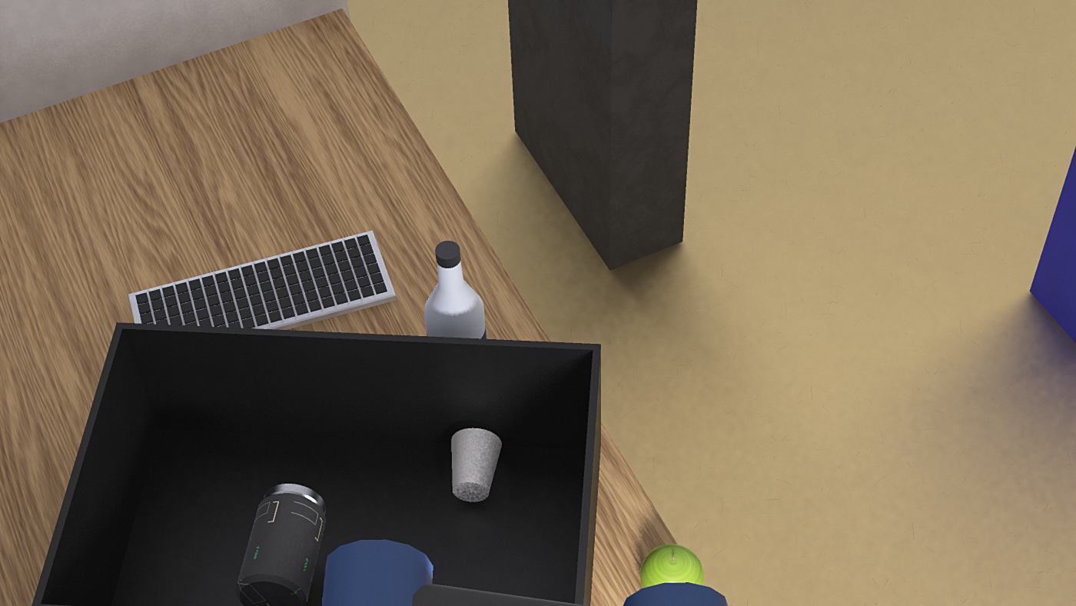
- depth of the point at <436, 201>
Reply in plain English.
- The z-distance from the camera to the point at <436, 201> is 8ft.
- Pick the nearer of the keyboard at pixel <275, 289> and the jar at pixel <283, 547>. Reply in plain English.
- Between the jar at pixel <283, 547> and the keyboard at pixel <275, 289>, the nearer to the camera turns out to be the jar.
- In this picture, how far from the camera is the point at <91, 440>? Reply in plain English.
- The point at <91, 440> is at a depth of 6ft.
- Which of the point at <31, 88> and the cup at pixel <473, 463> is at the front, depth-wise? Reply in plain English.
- Of the point at <31, 88> and the cup at pixel <473, 463>, the shallower in depth is the cup at pixel <473, 463>.
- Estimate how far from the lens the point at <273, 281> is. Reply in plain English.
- The point at <273, 281> has a depth from the camera of 8ft.
